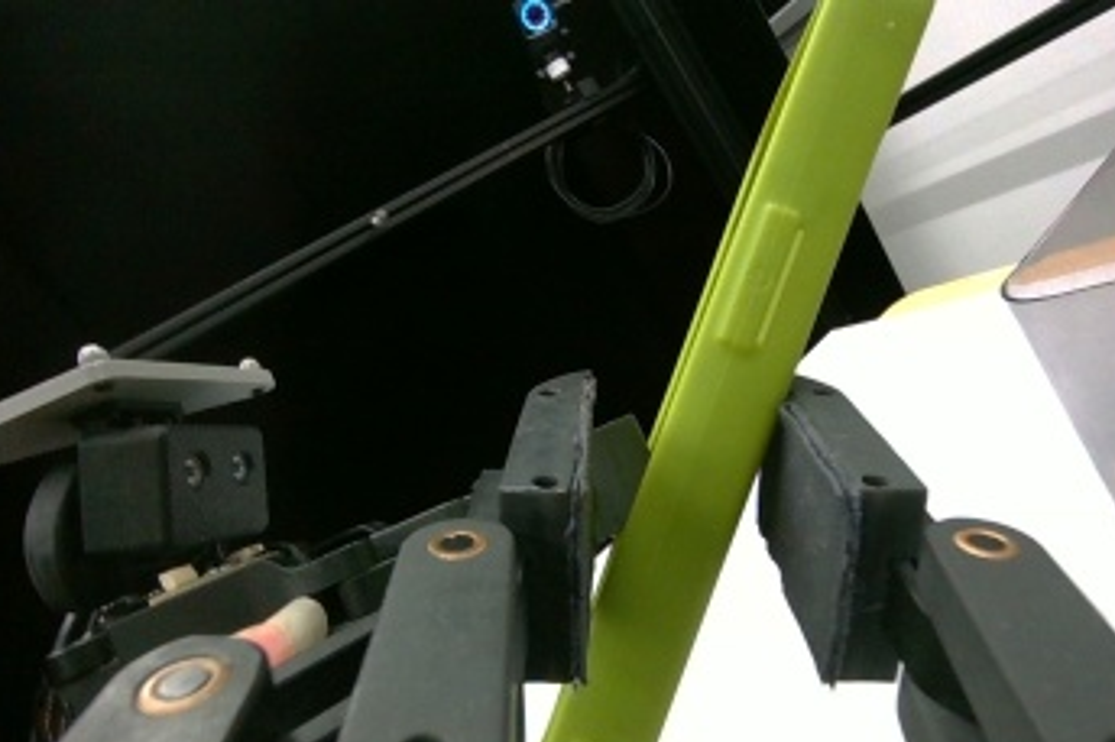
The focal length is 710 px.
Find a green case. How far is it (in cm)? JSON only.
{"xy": [844, 76], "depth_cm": 11.2}
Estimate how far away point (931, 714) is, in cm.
6.9
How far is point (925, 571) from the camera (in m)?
0.069
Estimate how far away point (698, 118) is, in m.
1.431
